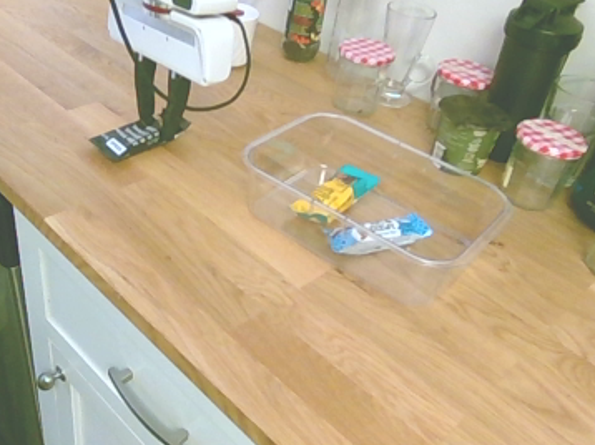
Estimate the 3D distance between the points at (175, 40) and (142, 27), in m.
0.063
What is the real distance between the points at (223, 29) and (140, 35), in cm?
12.9
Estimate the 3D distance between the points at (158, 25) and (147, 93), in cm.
9.8
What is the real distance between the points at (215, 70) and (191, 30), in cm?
5.3
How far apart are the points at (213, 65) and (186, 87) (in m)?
0.079
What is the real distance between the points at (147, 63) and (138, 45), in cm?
2.4
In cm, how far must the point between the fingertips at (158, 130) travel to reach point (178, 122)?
3.9
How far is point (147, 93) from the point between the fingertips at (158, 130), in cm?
5.0
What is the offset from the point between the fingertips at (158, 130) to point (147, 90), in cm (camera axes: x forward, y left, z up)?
-1.9, 1.3, 4.9
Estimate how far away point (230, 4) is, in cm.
71.6
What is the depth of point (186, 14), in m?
0.714
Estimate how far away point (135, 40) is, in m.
0.806
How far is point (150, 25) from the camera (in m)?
0.778
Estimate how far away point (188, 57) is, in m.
0.744
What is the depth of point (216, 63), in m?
0.728
